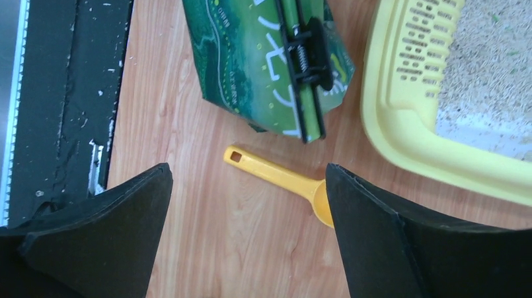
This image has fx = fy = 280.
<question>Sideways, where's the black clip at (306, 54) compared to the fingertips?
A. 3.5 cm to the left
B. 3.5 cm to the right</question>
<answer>B</answer>
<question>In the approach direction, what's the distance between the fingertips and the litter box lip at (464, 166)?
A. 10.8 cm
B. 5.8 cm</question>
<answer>B</answer>
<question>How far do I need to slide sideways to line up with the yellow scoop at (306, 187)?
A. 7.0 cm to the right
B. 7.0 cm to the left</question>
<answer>A</answer>
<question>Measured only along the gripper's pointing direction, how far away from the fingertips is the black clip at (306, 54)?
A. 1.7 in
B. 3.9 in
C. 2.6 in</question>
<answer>A</answer>
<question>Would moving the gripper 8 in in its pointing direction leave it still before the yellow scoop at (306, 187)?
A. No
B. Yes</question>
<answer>A</answer>
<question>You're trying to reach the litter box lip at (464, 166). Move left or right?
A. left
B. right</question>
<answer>B</answer>
